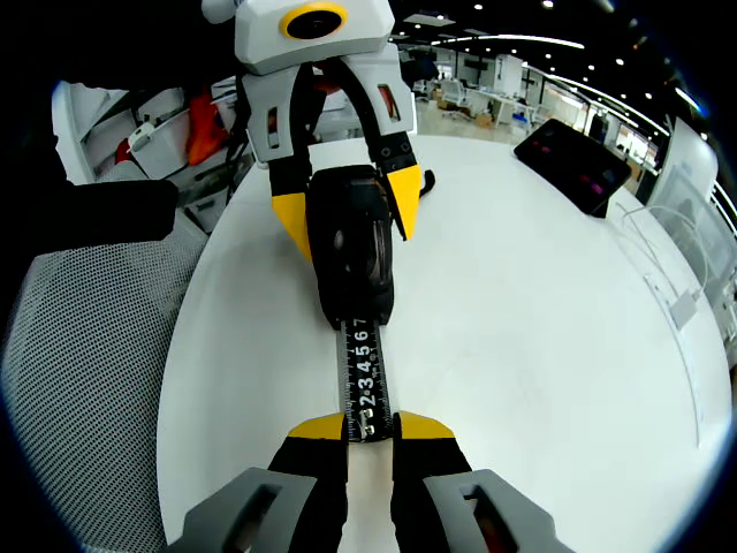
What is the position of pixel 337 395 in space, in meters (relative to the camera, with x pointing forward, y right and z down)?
(0.135, -0.020, 0.061)

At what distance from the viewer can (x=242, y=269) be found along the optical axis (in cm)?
20.5

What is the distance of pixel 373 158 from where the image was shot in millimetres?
133

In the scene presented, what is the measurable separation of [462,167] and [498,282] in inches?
9.24

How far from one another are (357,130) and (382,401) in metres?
1.161

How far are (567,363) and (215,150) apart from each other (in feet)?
4.654

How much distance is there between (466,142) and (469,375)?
480 mm

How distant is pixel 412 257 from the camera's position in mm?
202

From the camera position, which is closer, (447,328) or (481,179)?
(447,328)

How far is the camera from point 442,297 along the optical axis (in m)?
0.175

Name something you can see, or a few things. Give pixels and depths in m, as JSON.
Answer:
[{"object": "blade", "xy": [363, 363], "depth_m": 0.131}, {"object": "case", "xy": [351, 259], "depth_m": 0.126}]

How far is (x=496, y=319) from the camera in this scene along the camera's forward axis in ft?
0.523

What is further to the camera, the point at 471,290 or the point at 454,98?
the point at 454,98

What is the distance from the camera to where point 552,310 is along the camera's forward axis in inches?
6.28

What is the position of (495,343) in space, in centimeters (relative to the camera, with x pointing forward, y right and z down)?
(14.9, 8.4, 3.5)

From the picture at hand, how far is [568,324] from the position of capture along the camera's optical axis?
150 mm

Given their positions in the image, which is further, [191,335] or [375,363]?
[191,335]

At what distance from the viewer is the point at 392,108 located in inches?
4.59
